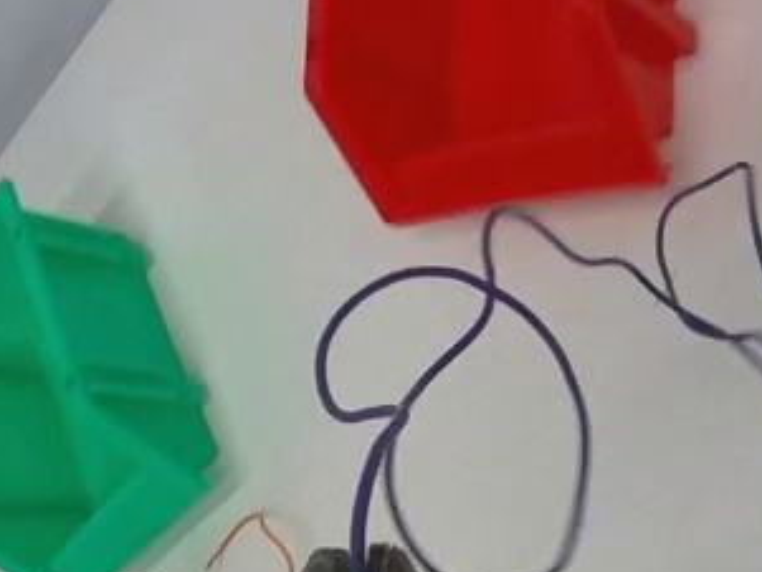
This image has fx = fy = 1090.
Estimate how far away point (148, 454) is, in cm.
49.6
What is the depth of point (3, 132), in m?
0.714
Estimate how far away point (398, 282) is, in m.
0.475
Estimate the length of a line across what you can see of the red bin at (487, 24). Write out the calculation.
Physical span ≈ 13.7 cm
Edges: (310, 21), (692, 21)
Span in the image = 692 - 310 = 382 px
